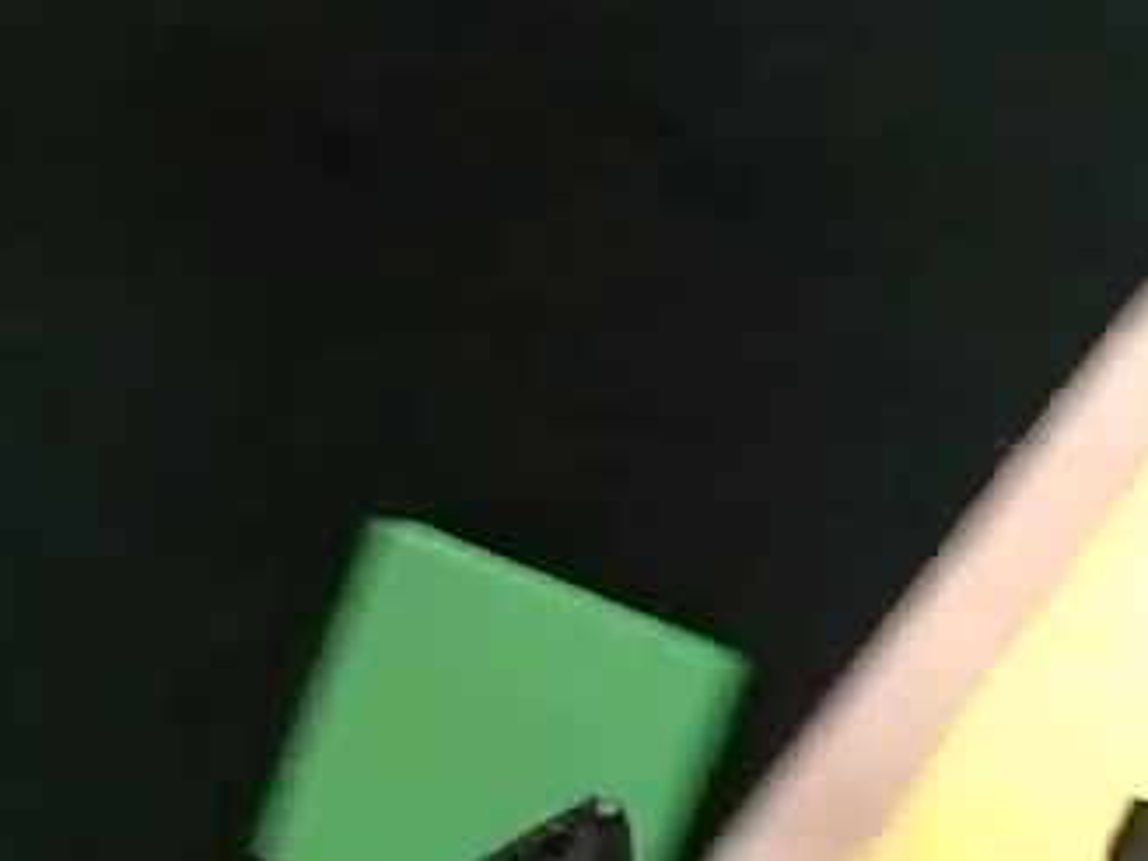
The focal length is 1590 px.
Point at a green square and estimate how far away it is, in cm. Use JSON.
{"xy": [484, 694], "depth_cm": 15.3}
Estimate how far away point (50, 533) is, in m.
0.16
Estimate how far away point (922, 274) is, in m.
0.16
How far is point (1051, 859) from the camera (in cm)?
15.6
